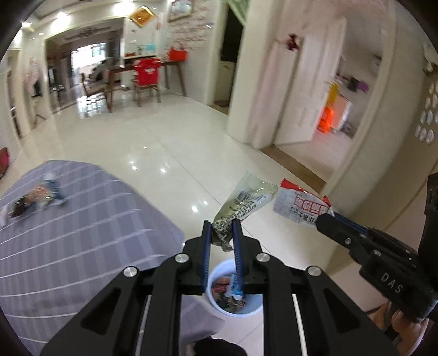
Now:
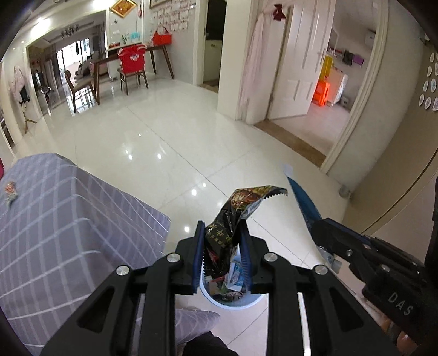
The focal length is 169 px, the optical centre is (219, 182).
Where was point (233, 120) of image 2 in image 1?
[240, 144]
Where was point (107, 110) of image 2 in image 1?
[118, 119]
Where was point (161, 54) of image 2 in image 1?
[175, 70]
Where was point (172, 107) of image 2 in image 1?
[182, 125]
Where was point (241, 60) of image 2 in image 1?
[253, 86]
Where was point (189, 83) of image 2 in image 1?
[200, 102]
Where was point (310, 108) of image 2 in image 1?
[314, 135]
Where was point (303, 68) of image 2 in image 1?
[310, 96]
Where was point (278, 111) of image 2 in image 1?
[284, 137]
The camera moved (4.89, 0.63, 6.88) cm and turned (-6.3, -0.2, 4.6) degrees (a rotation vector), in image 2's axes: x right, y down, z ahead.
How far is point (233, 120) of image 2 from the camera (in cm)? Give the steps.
Same point in image 1: (240, 144)
Lens distortion: small
Corrected for the turn = (240, 144) rotated by (6.3, 0.2, -4.6) degrees = (237, 122)
Parallax in x = 237 - 233 = 4 px, too small to triangulate
Depth by eye ≈ 160.1 cm
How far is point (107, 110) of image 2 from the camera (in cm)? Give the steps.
Same point in image 1: (118, 119)
Lens distortion: too large to triangulate
Depth by eye ≈ 171.4 cm
